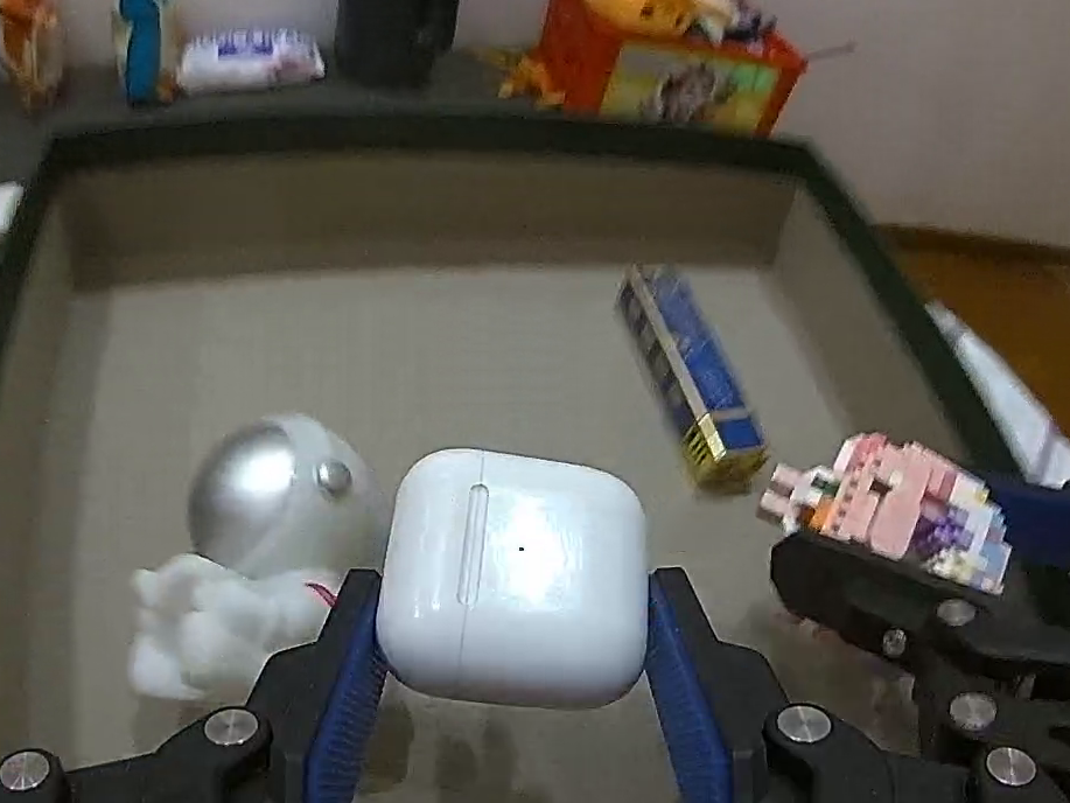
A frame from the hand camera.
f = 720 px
If you set aside whichever of the white packet located at (253, 57) and the brick model located at (901, 518) is farther from the camera, is the brick model located at (901, 518) what remains? Return JSON.
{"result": "yes"}

Sweeping across the image from its right edge, which of the brick model located at (901, 518) or the white packet located at (253, 57) would the gripper draw level with first? Return JSON.
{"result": "the brick model"}

Would light from a torch held at the white packet located at (253, 57) have to travel right or left across the picture to reach the brick model located at (901, 518)? Return JSON.
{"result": "right"}

